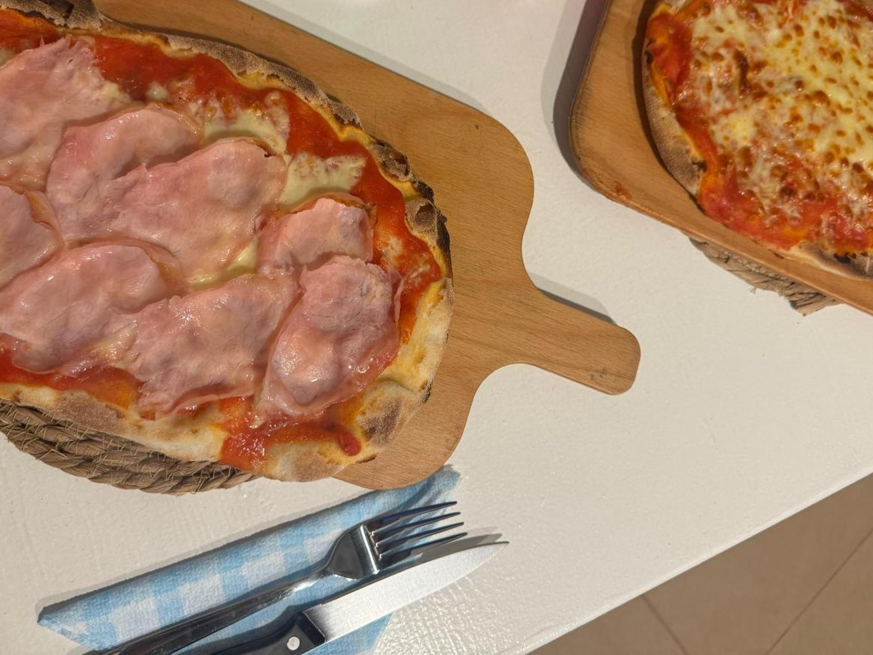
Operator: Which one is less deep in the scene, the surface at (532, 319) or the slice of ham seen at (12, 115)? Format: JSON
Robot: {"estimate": "slice of ham seen at (12, 115)"}
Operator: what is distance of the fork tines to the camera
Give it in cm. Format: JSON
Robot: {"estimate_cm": 54.5}
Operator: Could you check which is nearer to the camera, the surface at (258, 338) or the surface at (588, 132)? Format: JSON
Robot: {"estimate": "surface at (258, 338)"}
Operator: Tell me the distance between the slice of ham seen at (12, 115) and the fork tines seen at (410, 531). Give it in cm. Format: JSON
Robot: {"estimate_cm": 31.2}
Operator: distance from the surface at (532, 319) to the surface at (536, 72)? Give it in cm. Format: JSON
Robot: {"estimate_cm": 16.4}
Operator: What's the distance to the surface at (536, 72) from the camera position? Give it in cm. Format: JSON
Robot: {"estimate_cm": 61.7}
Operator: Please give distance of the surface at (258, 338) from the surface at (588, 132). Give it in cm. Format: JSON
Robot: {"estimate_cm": 24.1}
